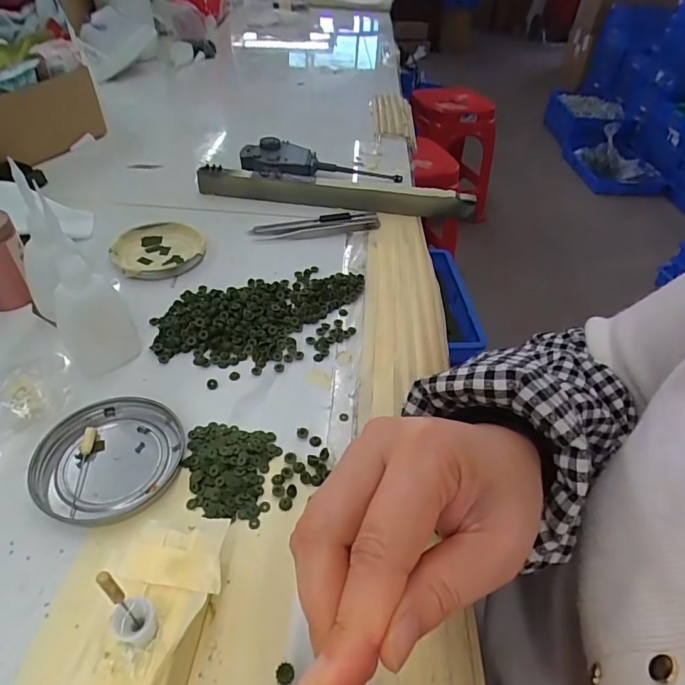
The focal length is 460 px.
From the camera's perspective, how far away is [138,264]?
0.40 m

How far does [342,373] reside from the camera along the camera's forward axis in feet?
1.07

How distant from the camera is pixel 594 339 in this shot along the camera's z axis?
1.090ft

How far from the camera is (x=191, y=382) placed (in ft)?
1.03

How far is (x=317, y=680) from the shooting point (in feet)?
0.41

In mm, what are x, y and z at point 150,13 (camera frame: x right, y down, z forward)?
(-357, -614, 856)

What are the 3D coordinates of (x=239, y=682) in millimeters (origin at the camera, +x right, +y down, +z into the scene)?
(-44, 145, 196)

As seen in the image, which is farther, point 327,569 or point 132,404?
point 132,404

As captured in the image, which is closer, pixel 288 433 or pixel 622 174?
pixel 288 433

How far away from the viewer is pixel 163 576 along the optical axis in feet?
0.64

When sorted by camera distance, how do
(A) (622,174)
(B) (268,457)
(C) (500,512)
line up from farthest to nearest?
(A) (622,174)
(B) (268,457)
(C) (500,512)

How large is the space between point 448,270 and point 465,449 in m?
1.06

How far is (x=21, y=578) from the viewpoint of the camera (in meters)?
0.22

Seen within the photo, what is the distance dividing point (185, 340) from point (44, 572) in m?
0.16

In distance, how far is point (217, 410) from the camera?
29.6 cm

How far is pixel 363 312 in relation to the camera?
36.7cm

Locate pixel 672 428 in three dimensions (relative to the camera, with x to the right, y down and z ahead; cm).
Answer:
(15.9, 4.1, 22.1)

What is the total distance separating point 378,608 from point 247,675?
0.10m

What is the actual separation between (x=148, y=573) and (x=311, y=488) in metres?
0.09

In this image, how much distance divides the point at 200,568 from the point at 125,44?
0.91 metres

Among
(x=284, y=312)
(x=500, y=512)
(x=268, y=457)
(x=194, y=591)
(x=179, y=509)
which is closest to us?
(x=500, y=512)

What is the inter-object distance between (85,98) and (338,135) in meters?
0.42

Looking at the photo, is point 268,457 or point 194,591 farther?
point 268,457
